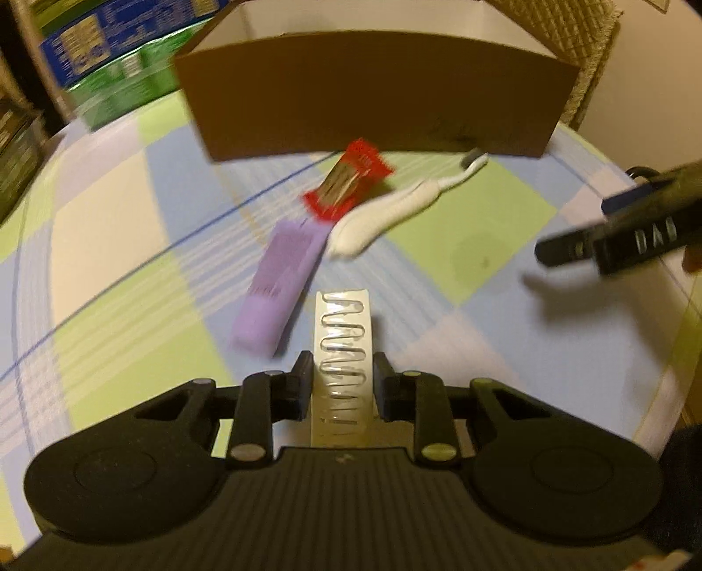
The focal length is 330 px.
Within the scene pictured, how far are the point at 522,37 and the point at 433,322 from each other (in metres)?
0.326

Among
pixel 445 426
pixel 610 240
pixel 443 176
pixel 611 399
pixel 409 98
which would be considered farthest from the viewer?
pixel 443 176

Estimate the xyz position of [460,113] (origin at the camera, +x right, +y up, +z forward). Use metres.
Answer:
(0.097, 0.140, 0.238)

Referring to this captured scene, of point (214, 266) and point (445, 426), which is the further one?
point (214, 266)

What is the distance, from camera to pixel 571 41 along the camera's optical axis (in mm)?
451

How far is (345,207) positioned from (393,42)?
12.9 centimetres

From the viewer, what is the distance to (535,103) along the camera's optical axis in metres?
0.219

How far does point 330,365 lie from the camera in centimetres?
13.2

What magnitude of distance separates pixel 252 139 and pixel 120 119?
0.293 meters

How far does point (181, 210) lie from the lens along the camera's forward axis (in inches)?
10.24

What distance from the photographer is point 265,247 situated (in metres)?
0.238

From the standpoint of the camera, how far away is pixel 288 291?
0.637ft

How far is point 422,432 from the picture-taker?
0.069 m

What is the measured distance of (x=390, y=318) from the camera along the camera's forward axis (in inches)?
8.07

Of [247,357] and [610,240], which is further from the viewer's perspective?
[247,357]

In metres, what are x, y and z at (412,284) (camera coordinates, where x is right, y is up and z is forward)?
(0.046, -0.003, 0.216)

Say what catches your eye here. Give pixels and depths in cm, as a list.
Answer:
- purple tube (281, 286): 19.4 cm
- red packet (349, 178): 22.6 cm

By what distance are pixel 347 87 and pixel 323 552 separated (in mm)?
264
